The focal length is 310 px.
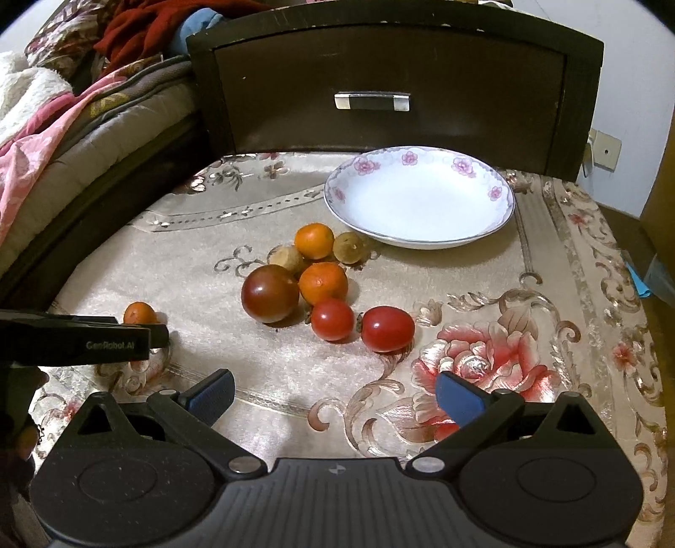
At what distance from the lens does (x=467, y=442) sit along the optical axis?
0.204ft

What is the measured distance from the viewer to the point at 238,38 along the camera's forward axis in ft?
0.942

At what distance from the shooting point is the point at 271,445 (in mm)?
165

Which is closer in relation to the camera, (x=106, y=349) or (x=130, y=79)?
(x=106, y=349)

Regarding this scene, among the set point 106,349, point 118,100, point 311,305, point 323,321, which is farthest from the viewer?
point 118,100

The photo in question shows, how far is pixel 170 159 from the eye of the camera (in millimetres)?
389

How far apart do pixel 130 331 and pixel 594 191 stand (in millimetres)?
944

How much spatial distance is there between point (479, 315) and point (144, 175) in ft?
1.438

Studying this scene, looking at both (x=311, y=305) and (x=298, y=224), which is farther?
(x=298, y=224)

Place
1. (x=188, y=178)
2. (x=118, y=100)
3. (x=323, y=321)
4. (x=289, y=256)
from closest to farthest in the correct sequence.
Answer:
(x=323, y=321)
(x=289, y=256)
(x=118, y=100)
(x=188, y=178)

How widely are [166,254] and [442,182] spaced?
0.306 meters

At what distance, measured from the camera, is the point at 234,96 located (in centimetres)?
36.0

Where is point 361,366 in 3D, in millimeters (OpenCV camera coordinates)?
(14, 44, 196)

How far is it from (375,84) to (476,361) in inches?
12.58

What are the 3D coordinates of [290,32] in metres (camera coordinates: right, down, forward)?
(-0.059, -0.322, 0.274)

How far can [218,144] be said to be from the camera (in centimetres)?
42.7

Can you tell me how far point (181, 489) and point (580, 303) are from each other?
0.896 ft

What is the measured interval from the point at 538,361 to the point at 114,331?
10.51 inches

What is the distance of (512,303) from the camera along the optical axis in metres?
0.210

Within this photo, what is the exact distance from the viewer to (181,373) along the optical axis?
203 millimetres

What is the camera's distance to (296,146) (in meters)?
0.400

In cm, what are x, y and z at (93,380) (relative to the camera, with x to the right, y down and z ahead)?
(-20.8, 7.0, 19.7)

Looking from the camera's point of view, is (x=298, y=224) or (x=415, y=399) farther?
(x=298, y=224)
